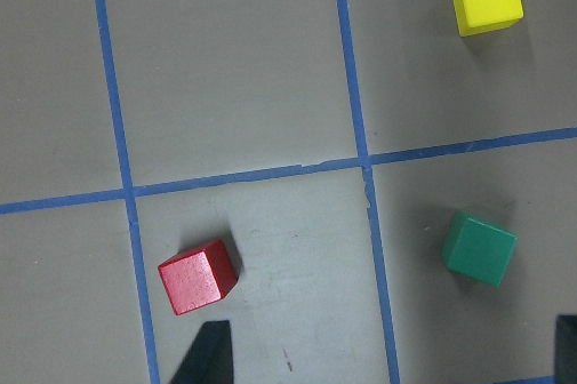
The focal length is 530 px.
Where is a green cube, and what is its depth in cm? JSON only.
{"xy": [478, 248], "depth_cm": 46.5}
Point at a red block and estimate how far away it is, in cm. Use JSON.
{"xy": [199, 277], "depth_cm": 48.1}
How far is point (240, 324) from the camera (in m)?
0.529
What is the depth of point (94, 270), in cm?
53.4
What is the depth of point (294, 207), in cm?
52.4
